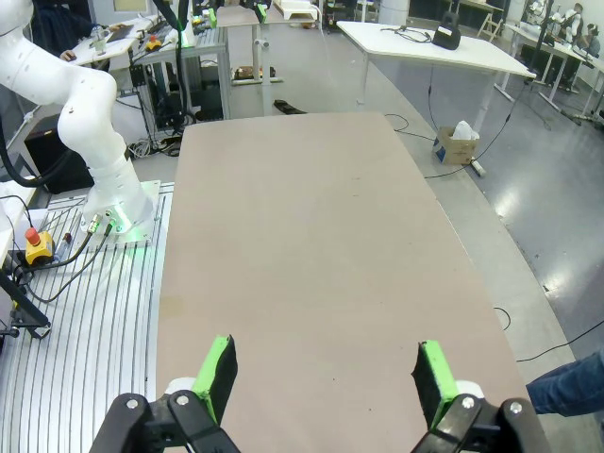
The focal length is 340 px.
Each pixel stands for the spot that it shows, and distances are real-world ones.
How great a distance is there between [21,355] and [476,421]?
0.91 m

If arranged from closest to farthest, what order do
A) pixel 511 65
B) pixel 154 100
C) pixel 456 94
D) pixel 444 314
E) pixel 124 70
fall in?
pixel 444 314, pixel 511 65, pixel 124 70, pixel 154 100, pixel 456 94

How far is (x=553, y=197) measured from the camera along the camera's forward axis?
6.925 ft

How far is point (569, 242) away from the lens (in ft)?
5.95

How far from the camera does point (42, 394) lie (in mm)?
530

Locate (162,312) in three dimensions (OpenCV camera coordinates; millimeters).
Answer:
(-239, 128, 537)

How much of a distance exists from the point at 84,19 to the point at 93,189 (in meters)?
2.66

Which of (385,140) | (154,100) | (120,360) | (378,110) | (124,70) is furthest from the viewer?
(378,110)

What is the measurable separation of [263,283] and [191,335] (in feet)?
0.51

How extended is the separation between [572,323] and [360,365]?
5.750 ft

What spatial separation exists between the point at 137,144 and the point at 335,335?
2.31 meters

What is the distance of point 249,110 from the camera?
2679 millimetres

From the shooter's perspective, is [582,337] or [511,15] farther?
[511,15]

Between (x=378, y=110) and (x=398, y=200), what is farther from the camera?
(x=378, y=110)

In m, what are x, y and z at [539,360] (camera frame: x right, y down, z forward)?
(1.196, 0.615, 1.314)

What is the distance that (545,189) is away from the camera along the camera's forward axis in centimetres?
217.3

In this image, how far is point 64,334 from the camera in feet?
2.06

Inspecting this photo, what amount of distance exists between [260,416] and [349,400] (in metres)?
0.13

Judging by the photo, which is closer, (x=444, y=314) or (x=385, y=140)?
(x=444, y=314)

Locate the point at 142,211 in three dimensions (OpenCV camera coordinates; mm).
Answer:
(-429, -72, 835)

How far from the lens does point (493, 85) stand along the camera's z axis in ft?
6.64

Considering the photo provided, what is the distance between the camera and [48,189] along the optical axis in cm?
199.7

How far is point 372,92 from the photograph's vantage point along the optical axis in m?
2.99
